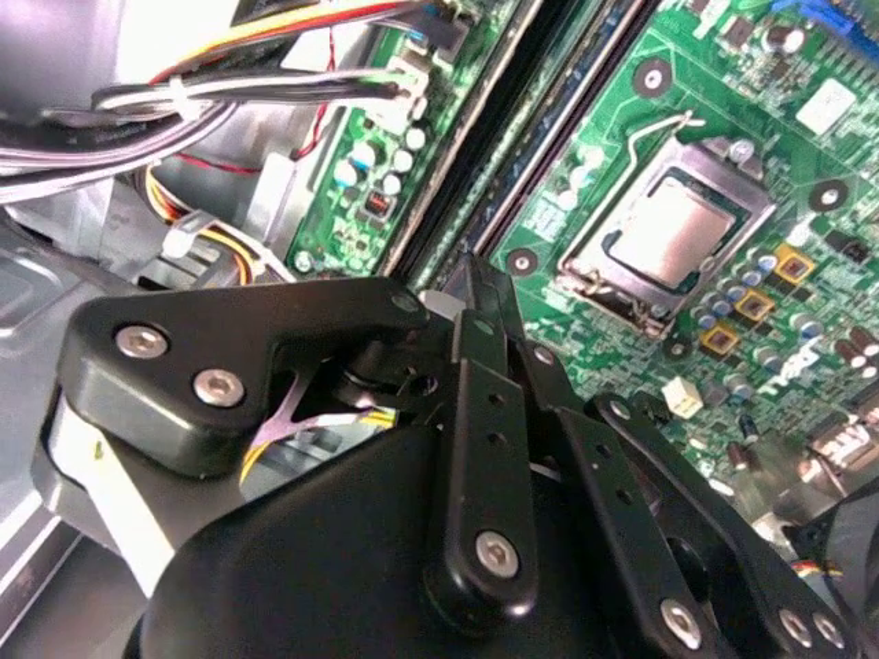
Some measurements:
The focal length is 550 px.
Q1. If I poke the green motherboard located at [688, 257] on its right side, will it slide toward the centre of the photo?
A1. yes

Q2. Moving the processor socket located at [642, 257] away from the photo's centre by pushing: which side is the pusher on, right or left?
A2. left

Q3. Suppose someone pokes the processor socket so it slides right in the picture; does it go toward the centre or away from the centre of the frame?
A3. away from the centre

